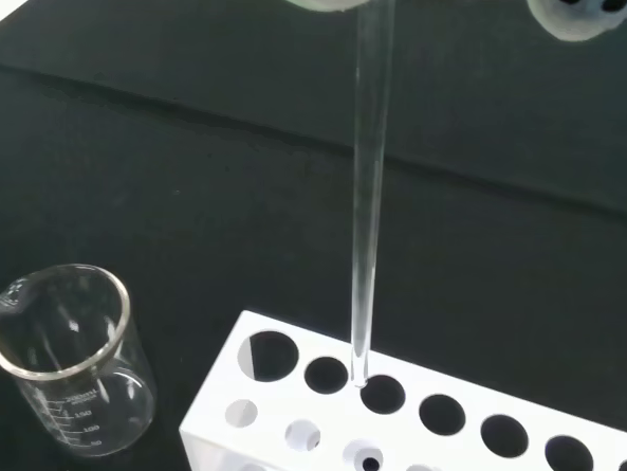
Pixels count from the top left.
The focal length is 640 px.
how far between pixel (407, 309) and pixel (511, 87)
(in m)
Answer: 0.288
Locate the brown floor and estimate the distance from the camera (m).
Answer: brown floor not visible
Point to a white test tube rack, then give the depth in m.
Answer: (416, 430), 0.299 meters
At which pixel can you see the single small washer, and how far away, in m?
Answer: no single small washer visible
